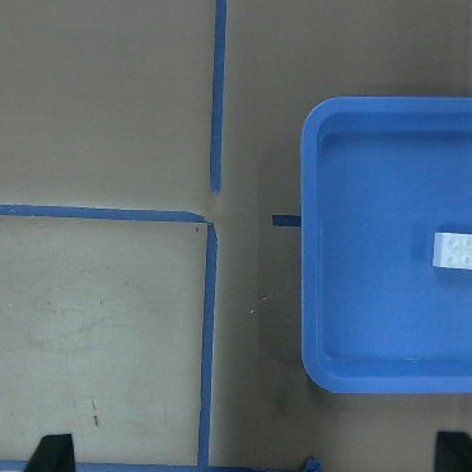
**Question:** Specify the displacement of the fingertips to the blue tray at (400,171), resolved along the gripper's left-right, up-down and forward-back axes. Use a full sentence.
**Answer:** The fingertips will meet the blue tray after a gripper-frame move of 16.4 cm to the right, 6.5 cm up and 41.3 cm forward.

